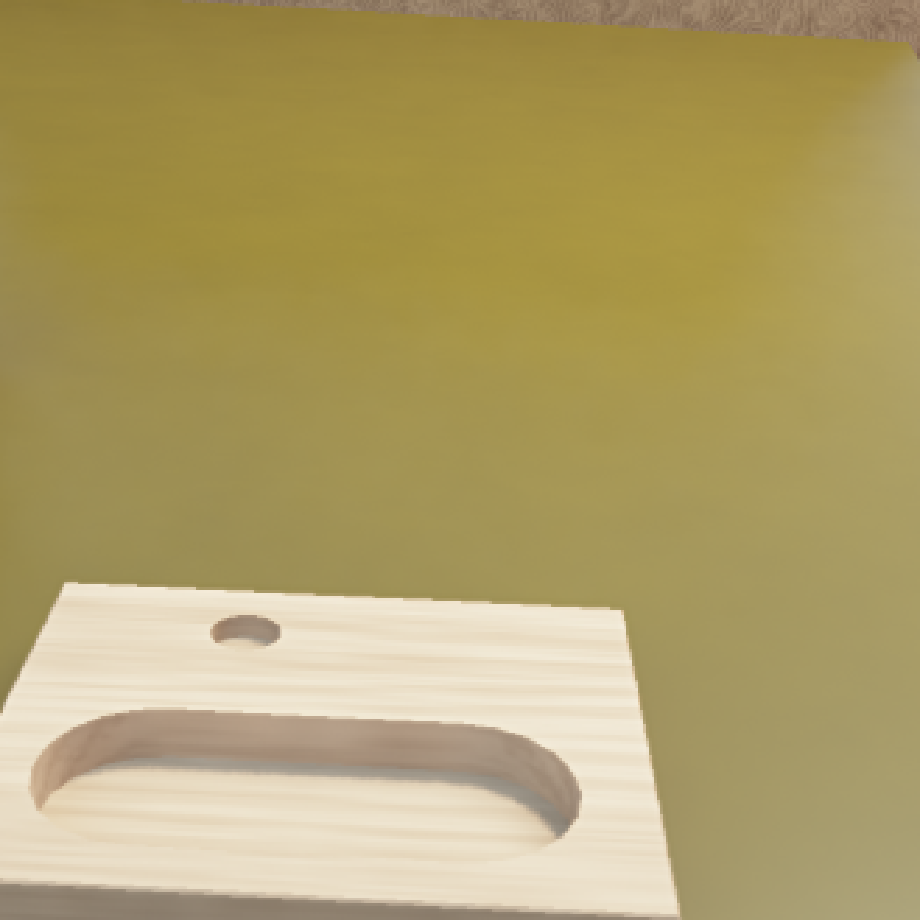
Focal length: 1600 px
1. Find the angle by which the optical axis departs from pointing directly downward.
67 deg
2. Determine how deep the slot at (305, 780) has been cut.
1 cm
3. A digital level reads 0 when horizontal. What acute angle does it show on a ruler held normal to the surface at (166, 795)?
90 deg
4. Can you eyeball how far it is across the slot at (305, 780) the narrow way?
4 cm
